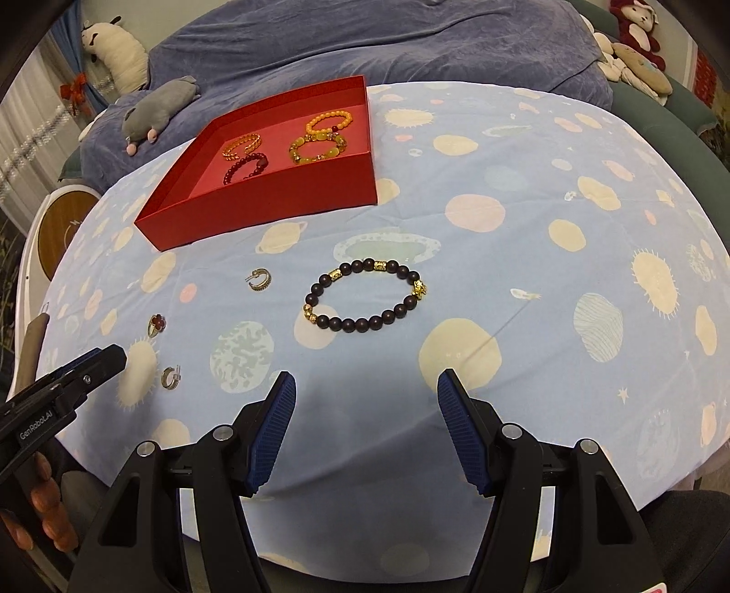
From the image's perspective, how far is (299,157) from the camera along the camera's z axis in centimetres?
26.7

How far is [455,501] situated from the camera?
0.110m

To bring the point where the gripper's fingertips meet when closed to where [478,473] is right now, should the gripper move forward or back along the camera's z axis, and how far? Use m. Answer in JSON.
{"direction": "back", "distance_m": 0.062}

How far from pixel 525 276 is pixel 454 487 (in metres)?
0.135

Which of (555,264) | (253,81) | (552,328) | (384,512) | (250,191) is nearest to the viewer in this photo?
(384,512)

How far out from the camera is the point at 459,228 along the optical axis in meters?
0.191

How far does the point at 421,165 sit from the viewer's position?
23.4 cm

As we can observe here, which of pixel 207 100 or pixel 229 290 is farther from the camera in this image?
pixel 207 100

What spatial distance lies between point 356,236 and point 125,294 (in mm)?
263

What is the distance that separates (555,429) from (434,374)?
0.077 meters

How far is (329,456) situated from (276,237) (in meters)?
0.166

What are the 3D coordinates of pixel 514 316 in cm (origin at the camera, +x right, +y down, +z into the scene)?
(8.8, 0.6, 15.3)

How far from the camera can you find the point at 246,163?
298mm

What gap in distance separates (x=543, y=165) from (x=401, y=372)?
247 mm

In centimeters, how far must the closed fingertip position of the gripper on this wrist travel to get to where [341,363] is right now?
3.3

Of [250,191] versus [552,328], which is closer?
[552,328]

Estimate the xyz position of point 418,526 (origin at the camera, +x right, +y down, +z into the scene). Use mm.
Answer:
(26, 109, 107)

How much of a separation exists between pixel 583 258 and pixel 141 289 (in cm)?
40.0

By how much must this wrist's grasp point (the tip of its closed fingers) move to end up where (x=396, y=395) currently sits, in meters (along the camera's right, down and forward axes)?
(0.015, 0.010, 0.015)

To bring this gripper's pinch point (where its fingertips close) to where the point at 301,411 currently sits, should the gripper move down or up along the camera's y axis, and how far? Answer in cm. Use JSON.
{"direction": "down", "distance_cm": 2.2}

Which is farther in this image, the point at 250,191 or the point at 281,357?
the point at 250,191

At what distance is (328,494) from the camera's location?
122 mm

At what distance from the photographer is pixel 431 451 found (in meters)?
0.126

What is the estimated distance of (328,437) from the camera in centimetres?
13.8

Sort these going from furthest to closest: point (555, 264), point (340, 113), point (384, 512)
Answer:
point (340, 113), point (555, 264), point (384, 512)

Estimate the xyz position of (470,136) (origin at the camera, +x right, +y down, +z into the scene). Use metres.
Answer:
(0.113, -0.187, 0.254)

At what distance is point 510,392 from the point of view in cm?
13.2
